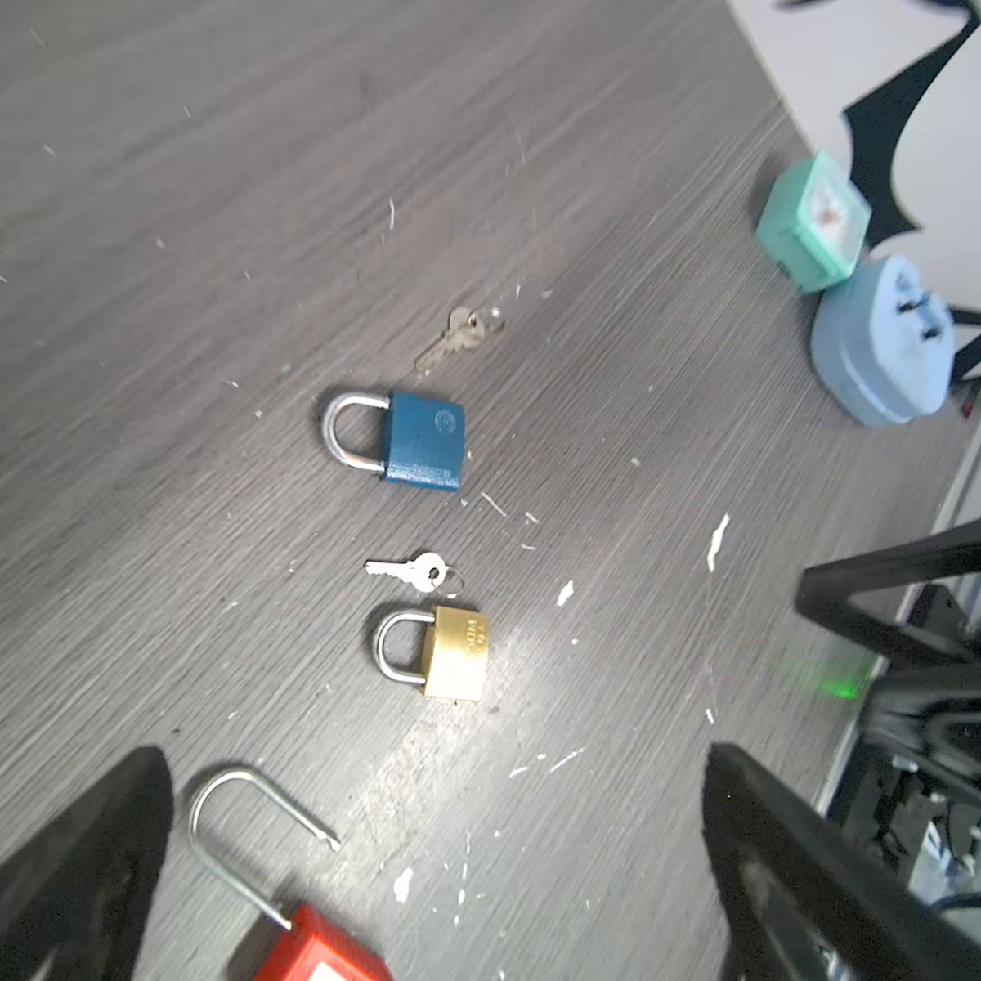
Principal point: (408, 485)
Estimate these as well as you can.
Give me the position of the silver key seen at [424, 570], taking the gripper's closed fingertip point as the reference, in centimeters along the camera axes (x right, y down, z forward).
(-0.2, -0.9, 14.8)
